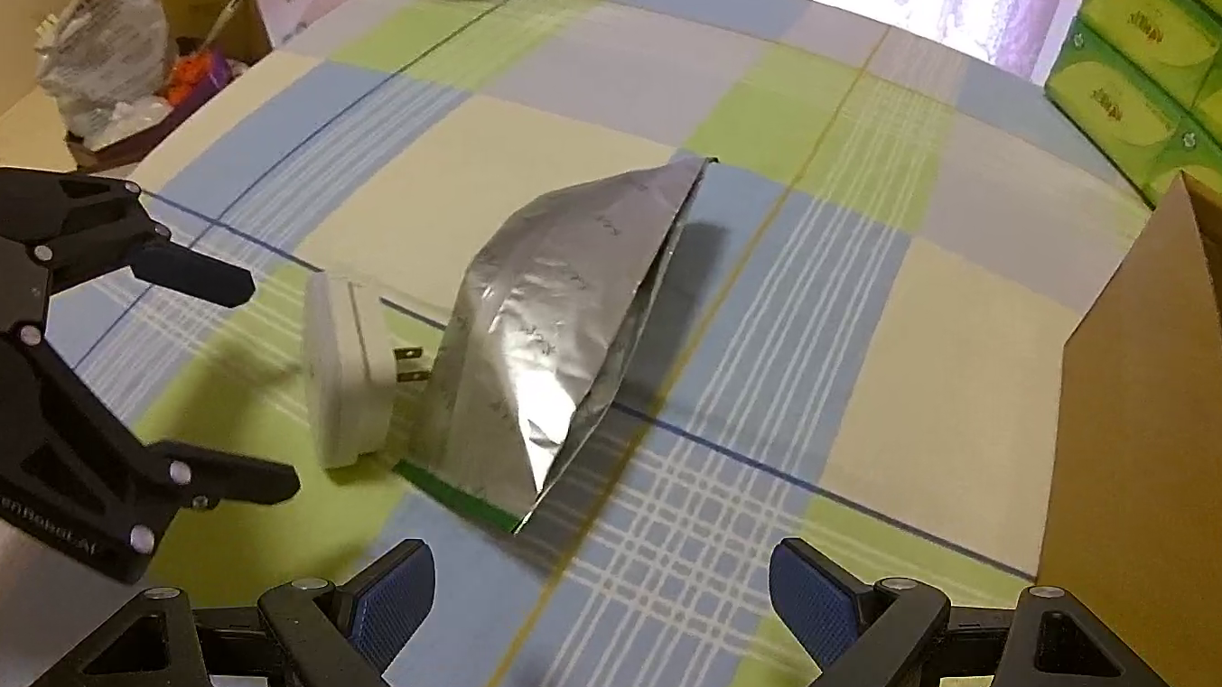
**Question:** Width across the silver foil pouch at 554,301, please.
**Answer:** About 72 millimetres.

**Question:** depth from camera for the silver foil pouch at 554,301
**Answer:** About 251 millimetres.

